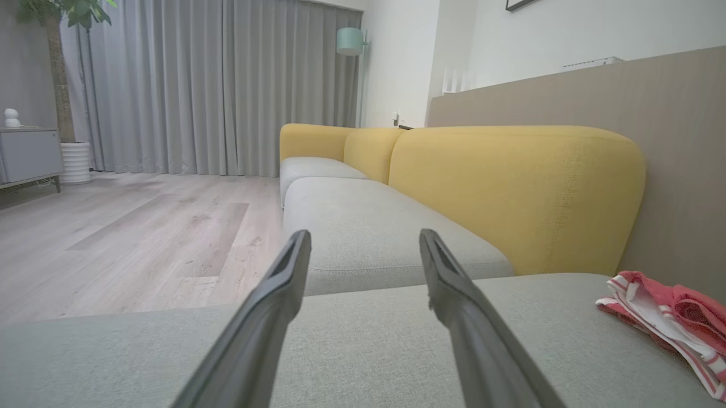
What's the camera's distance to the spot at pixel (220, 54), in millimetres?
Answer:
The camera is 2988 millimetres from the spot at pixel (220, 54).
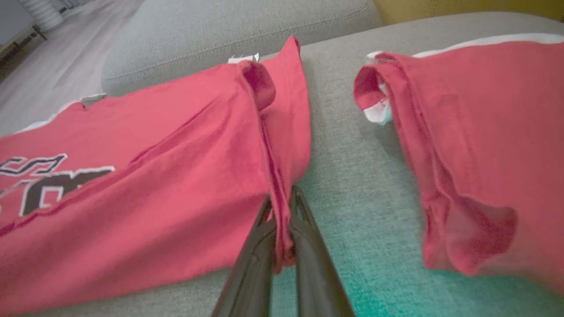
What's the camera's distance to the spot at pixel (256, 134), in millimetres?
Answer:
The camera is 117 millimetres from the spot at pixel (256, 134).
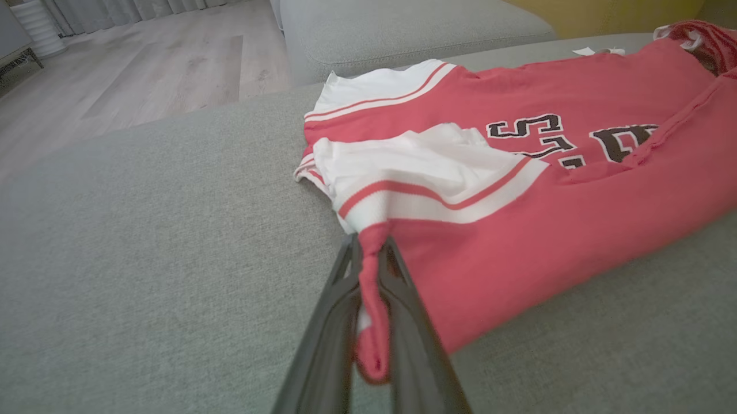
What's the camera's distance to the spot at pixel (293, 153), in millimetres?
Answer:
The camera is 229 millimetres from the spot at pixel (293, 153).
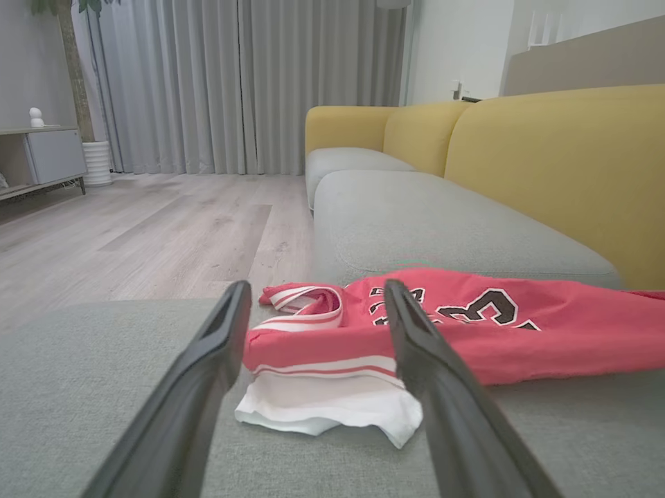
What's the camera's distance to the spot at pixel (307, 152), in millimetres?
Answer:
The camera is 2847 millimetres from the spot at pixel (307, 152).
